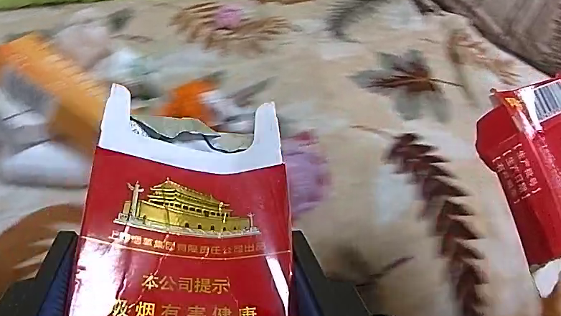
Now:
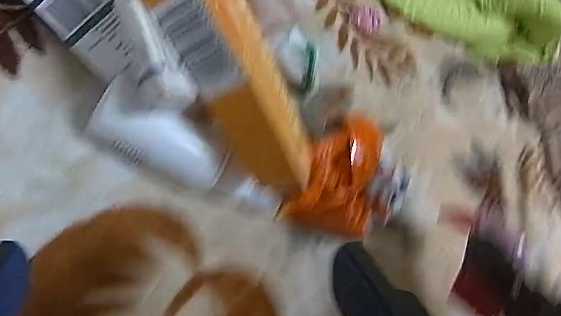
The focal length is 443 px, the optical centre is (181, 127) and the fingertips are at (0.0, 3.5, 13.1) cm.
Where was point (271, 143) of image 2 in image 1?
[91, 127]
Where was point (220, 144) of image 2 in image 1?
[81, 148]
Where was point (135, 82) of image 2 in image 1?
[11, 136]
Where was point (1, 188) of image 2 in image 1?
out of view
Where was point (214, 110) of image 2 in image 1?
[64, 130]
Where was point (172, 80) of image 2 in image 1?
[21, 122]
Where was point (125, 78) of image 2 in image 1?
[8, 137]
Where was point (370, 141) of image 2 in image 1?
[182, 98]
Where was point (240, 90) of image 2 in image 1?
[58, 109]
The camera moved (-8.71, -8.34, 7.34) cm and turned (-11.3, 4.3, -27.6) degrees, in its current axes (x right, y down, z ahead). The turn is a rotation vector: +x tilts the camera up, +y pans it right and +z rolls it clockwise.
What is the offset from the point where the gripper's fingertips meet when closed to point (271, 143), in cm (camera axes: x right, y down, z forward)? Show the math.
In image 1: (91, 127)
Lens distortion: small
Without the rotation = (91, 127) rotated by (11.3, -4.3, 27.6) degrees = (86, -11)
Shift in x = 86 - 271 = -185 px
Pixels from centre = 86 - 181 = -95 px
Depth = (focal length * move right - pixels from centre * move ahead) / shift = (443 * (-8.71) - (-95) * 7.34) / (-185) = (-3858.53 - (-697.3)) / (-185) = -3161.23 / (-185) = 17.1 cm
Right of the camera = (x - centre x) * depth / focal length = (271 - 181) * 17.1 / 443 = 3.5 cm
Down from the camera = (y - centre y) * depth / focal length = (143 - 127) * 17.1 / 443 = 0.6 cm
From the fingertips = (right, down, depth) - fingertips = (3.5, 0.6, 17.1) - (0.0, 3.5, 13.1) = (3.5, -2.9, 4.0) cm
Is that point where the fingertips would close? no
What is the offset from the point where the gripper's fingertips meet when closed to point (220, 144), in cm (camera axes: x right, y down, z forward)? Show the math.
In image 1: (81, 148)
Lens distortion: small
Without the rotation = (81, 148) rotated by (11.3, -4.3, 27.6) degrees = (67, 4)
Shift in x = 67 - 220 = -153 px
Pixels from centre = 67 - 181 = -114 px
Depth = (focal length * move right - pixels from centre * move ahead) / shift = (443 * (-8.71) - (-114) * 7.34) / (-153) = (-3858.53 - (-836.76)) / (-153) = -3021.77 / (-153) = 19.8 cm
Right of the camera = (x - centre x) * depth / focal length = (220 - 181) * 19.8 / 443 = 1.7 cm
Down from the camera = (y - centre y) * depth / focal length = (144 - 127) * 19.8 / 443 = 0.8 cm
From the fingertips = (right, down, depth) - fingertips = (1.7, 0.8, 19.8) - (0.0, 3.5, 13.1) = (1.7, -2.7, 6.7) cm
Is that point where the fingertips would close? no
